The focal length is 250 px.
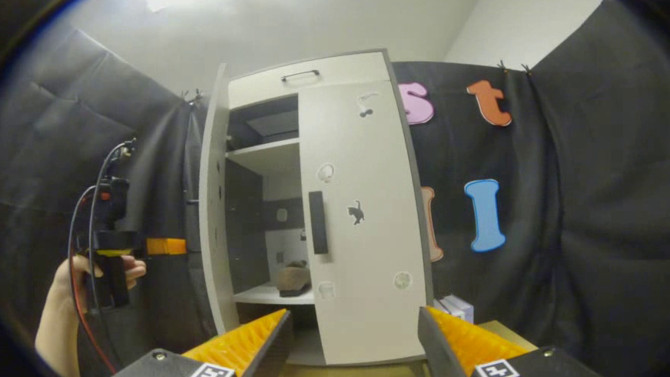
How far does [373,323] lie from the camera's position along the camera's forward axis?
1.479 ft

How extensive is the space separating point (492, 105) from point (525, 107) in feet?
0.655

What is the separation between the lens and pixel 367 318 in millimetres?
455

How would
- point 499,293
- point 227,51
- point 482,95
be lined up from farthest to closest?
point 227,51 → point 482,95 → point 499,293

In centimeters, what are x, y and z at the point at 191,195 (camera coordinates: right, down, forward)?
(-57.1, 2.0, 86.1)

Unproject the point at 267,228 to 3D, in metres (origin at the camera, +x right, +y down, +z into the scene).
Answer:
(-0.260, 0.169, 0.896)

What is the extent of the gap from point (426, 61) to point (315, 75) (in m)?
0.688

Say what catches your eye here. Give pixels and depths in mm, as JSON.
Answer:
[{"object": "shoe cabinet", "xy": [314, 212], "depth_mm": 514}]

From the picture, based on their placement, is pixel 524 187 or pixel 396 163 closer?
pixel 396 163

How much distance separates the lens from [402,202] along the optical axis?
0.524 m

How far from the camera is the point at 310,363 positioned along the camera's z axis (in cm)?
49.4

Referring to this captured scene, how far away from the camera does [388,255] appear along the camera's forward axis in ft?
1.614

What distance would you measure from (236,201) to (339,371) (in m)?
0.671

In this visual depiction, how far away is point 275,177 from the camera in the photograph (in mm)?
937

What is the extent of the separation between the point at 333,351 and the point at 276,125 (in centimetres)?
83.3

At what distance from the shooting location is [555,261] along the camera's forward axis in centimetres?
73.9

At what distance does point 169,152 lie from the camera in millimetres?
869

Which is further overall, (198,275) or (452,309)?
(198,275)
